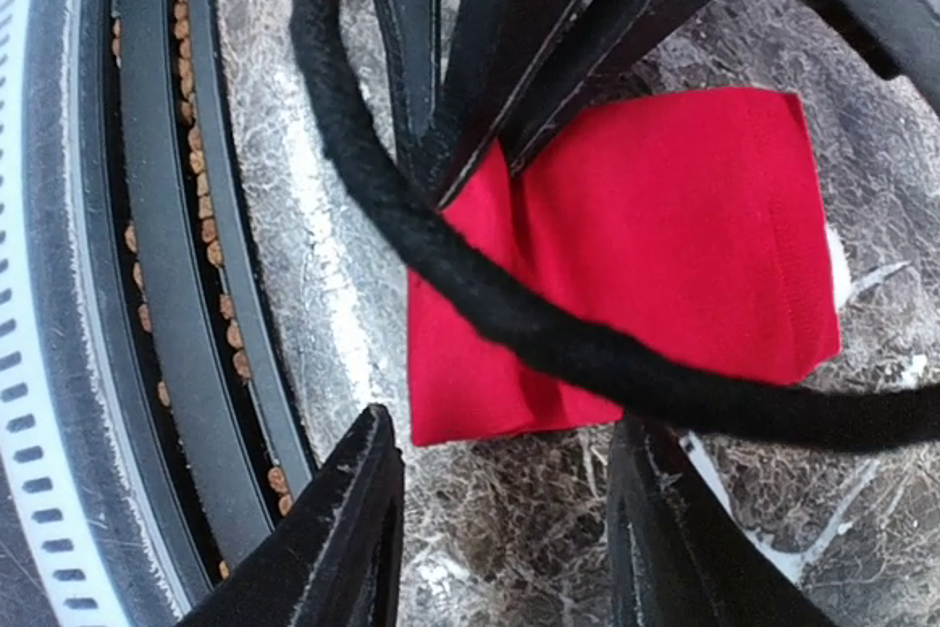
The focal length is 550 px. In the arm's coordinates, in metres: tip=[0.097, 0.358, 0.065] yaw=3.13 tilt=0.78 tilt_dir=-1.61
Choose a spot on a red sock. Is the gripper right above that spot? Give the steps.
Red sock: pixel (666, 218)
Where the gripper would land: (505, 414)
Error right in the picture: about 0.040 m
Error up in the picture: about 0.043 m
Picture right, in the arm's axes = (cos(yaw), sin(yaw)) = (cos(3.13), sin(3.13)) = (-1.000, 0.012)
Picture up, in the arm's axes = (-sin(yaw), cos(yaw)) = (-0.012, -1.000)
Move = error right * picture right + error up * picture up = 0.040 * (-1.000, 0.012) + 0.043 * (-0.012, -1.000) = (-0.041, -0.043) m
Target = tip + move = (0.097, 0.358) + (-0.041, -0.043) = (0.056, 0.315) m
Distance to move = sqrt((-0.041)^2 + (-0.043)^2) = 0.059 m
Lined up (within 0.02 m)? 0.059 >= 0.02, so no
